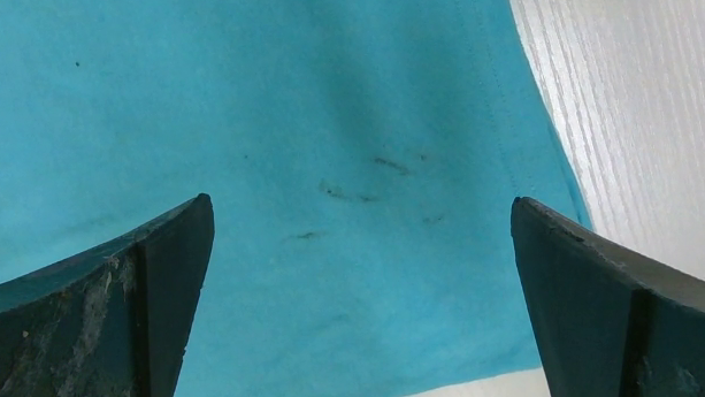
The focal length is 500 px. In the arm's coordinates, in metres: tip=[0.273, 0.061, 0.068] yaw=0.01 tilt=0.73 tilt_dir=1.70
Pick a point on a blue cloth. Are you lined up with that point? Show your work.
Blue cloth: pixel (185, 25)
Going straight down, the gripper lands at: (377, 169)
Gap right in the image: about -0.075 m
Gap up in the image: about 0.057 m
Image right, in the arm's axes = (cos(yaw), sin(yaw)) = (cos(0.01), sin(0.01)) = (1.000, 0.010)
Image up, in the arm's axes = (-sin(yaw), cos(yaw)) = (-0.010, 1.000)
Move = gap right * image right + gap up * image up = -0.075 * (1.000, 0.010) + 0.057 * (-0.010, 1.000) = (-0.076, 0.056) m
New position = tip + move = (0.273, 0.061) + (-0.076, 0.056) = (0.197, 0.117) m
Length of the move = sqrt((-0.076)^2 + 0.056^2) = 0.094 m
Lined up (within 0.02 m)? 0.094 >= 0.02, so no
